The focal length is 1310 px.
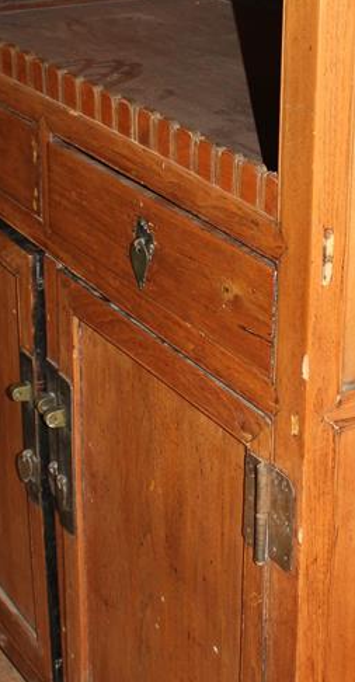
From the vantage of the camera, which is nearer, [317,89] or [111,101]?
[317,89]

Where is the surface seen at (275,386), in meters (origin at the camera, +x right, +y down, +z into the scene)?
(0.10, 0.05, 1.37)

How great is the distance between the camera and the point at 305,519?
1.39m

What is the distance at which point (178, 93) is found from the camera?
5.34 feet

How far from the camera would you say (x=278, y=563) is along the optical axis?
1.45m

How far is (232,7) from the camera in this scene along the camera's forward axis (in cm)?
216

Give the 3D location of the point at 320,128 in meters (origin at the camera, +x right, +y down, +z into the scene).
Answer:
(0.13, -0.19, 1.20)

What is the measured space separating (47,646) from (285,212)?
111 cm

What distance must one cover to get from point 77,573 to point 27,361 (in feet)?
1.09

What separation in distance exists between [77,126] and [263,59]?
320 millimetres

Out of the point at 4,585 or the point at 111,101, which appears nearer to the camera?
the point at 111,101

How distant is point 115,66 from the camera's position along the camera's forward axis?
5.76 ft

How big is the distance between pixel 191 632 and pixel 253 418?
1.33ft

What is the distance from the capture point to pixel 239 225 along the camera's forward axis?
4.48ft

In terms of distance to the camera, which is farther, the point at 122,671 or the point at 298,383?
the point at 122,671

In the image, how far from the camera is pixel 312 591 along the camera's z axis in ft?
4.71

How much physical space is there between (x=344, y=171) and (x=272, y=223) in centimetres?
11

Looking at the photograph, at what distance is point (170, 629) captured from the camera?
1.76 m

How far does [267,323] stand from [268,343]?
21mm

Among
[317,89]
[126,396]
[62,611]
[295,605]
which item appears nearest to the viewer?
[317,89]

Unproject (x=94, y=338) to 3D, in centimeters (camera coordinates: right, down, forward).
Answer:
(-11, 0, 180)

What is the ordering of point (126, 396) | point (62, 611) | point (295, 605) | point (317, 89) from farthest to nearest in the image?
point (62, 611)
point (126, 396)
point (295, 605)
point (317, 89)

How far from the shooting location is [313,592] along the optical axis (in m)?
1.44
